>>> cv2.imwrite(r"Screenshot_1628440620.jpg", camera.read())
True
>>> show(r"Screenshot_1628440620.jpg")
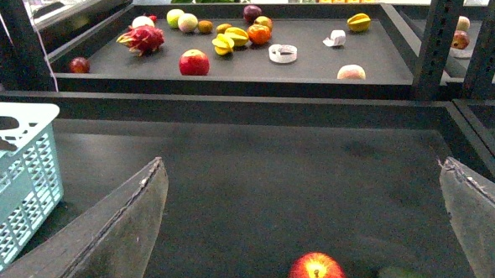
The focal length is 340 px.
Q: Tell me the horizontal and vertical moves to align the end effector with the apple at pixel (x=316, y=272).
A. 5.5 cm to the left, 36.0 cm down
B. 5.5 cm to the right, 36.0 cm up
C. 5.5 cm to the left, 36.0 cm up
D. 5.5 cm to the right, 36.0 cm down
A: D
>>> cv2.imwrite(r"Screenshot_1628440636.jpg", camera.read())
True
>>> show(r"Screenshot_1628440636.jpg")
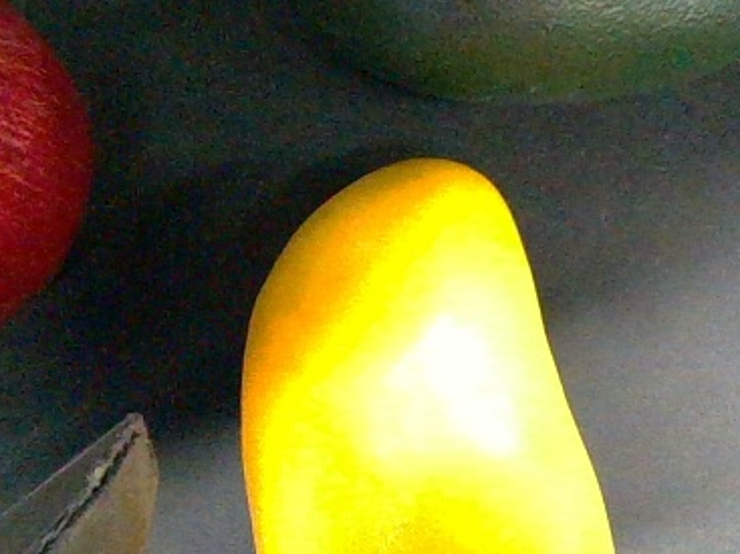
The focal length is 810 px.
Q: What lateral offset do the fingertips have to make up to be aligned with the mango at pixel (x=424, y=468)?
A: 0.5 cm to the left
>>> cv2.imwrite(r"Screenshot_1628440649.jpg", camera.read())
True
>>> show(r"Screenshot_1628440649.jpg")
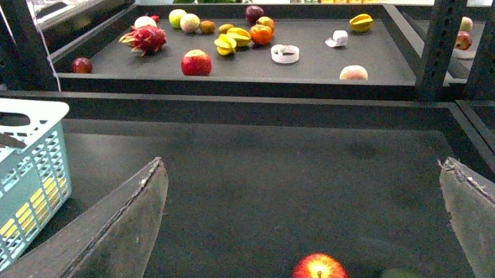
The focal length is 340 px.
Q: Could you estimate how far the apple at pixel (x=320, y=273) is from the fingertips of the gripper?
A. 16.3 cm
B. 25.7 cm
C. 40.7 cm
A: C
